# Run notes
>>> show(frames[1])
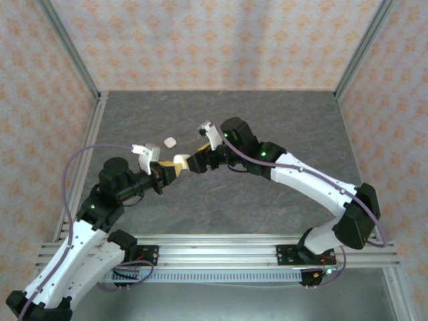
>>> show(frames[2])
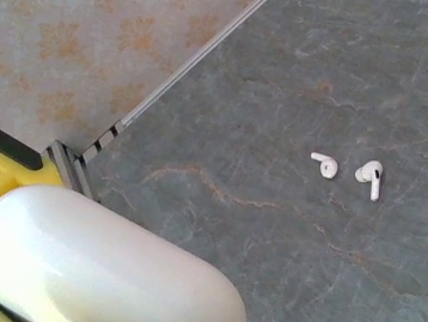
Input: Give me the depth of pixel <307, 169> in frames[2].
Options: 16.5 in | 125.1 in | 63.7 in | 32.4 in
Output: 16.5 in
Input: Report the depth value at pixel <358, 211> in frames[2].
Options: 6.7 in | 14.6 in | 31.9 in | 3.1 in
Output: 14.6 in
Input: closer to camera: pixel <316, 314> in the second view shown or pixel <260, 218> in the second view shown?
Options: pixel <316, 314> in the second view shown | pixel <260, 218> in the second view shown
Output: pixel <316, 314> in the second view shown
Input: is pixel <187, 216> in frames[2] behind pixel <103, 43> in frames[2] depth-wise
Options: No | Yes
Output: No
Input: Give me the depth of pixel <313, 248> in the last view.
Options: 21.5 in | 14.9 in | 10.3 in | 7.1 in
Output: 14.9 in
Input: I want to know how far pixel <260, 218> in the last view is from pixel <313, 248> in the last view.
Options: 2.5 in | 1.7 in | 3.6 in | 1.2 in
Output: 2.5 in
